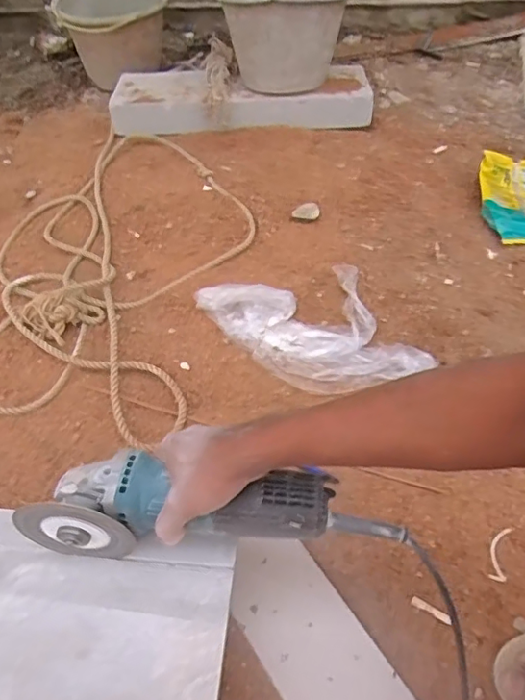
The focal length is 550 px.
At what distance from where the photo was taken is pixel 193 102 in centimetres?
127.0

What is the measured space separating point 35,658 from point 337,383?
499 millimetres

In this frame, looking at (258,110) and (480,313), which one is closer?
(480,313)

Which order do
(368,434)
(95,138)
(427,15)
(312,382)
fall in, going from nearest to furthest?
(368,434) → (312,382) → (95,138) → (427,15)

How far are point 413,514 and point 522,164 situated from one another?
0.82 meters

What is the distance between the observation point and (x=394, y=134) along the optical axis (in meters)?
1.29

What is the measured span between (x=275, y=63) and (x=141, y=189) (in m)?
0.42

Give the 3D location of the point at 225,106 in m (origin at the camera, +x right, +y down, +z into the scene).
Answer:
(-0.084, -0.554, 1.248)

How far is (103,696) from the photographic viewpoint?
45.0 cm

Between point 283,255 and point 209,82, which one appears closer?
point 283,255

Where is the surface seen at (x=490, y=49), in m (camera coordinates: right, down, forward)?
(0.647, -0.851, 1.560)

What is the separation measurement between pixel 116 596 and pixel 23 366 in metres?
0.45

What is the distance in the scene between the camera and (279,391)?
2.669ft

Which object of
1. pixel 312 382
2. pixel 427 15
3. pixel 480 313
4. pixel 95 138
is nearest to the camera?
pixel 312 382

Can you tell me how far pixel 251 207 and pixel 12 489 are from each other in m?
0.69

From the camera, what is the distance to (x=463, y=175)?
118.8 cm

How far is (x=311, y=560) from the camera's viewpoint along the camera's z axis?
2.049 ft

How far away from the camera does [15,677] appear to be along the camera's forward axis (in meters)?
0.46

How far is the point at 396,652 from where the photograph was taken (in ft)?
1.87

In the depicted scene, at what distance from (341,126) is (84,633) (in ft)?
3.87

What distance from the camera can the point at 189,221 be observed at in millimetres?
1074

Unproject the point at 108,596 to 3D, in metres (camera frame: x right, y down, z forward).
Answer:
(-0.138, 0.220, 0.498)

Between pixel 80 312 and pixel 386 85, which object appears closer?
pixel 80 312
